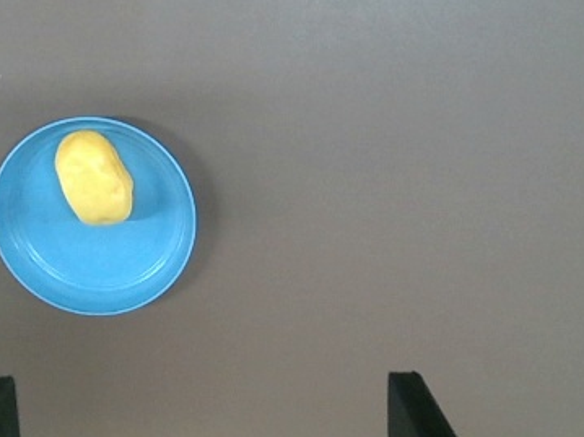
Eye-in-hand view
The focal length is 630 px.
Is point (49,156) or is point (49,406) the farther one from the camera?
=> point (49,406)
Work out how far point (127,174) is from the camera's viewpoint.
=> roughly 22.3 in
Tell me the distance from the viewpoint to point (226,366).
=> roughly 26.4 in
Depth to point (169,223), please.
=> roughly 24.0 in
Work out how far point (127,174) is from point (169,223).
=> roughly 2.7 in
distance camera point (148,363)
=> roughly 26.2 in
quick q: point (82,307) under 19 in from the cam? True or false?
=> false
